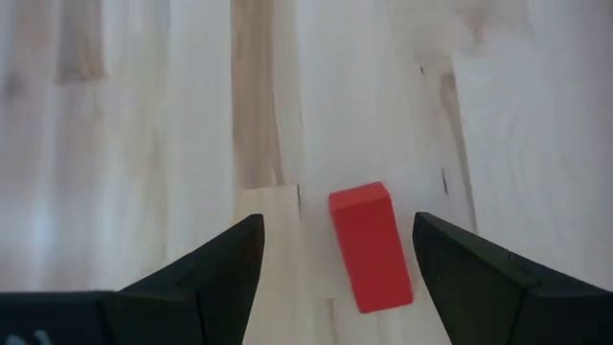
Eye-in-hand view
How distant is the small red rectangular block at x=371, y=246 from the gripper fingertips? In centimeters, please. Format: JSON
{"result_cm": 3.9}
